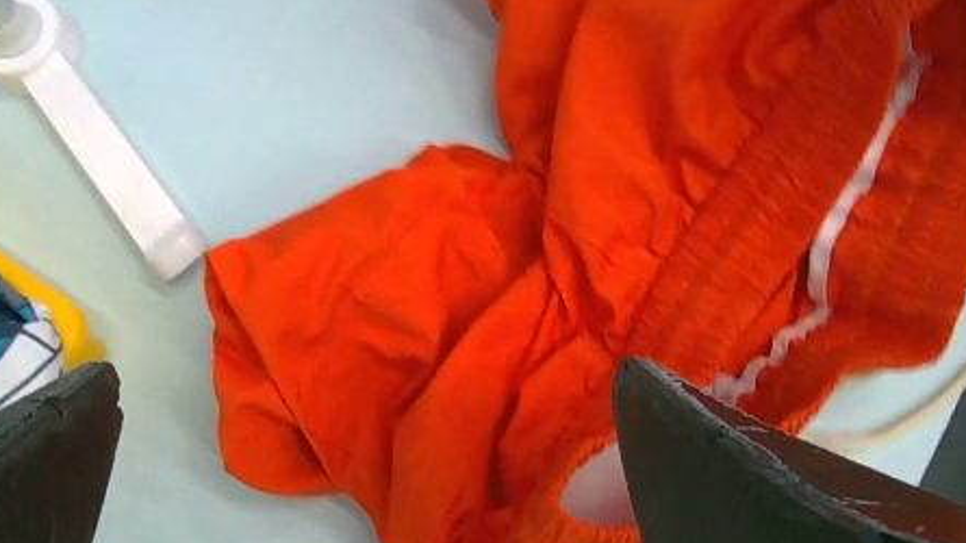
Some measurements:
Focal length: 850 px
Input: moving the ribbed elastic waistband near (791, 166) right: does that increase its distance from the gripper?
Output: Yes.
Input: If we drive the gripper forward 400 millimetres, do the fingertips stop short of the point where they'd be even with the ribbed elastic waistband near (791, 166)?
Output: No.
